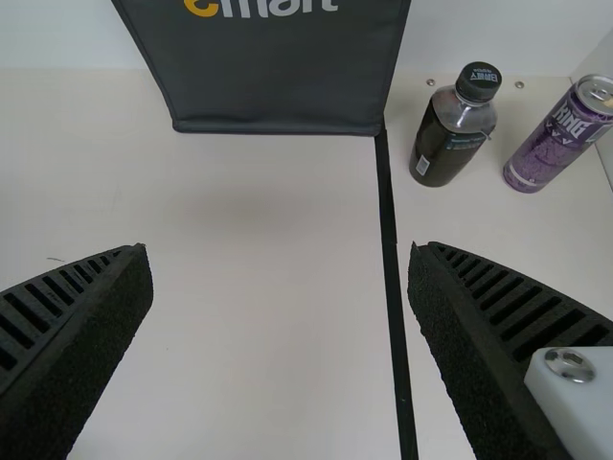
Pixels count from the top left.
What's the actual width across the dark bottle?
A. 14.6 centimeters
B. 7.4 centimeters
C. 5.2 centimeters
D. 10.4 centimeters
B

